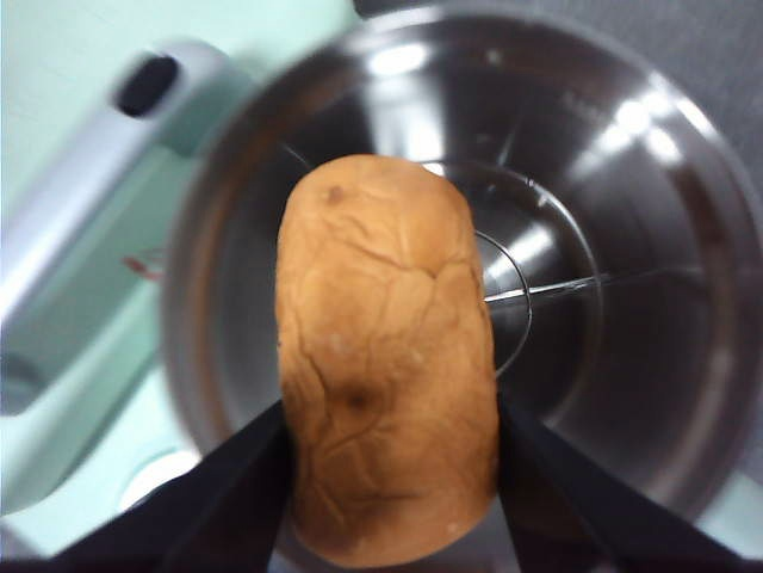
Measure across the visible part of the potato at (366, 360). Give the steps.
Actual span ~ 4.3 cm
Edge pixels: (278, 368), (493, 350)
Span in the image = sqrt((493 - 278)**2 + (368 - 350)**2) = 216 px
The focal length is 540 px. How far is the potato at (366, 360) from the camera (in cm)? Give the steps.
Distance = focal length * actual span / span in the image = 540 * 4.3 / 216 = 10.8 cm
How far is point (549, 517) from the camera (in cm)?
8.5
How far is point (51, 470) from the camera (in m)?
0.202
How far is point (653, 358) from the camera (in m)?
0.158
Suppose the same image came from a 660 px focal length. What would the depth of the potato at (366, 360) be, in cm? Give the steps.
Distance = focal length * actual span / span in the image = 660 * 4.3 / 216 = 13.1 cm
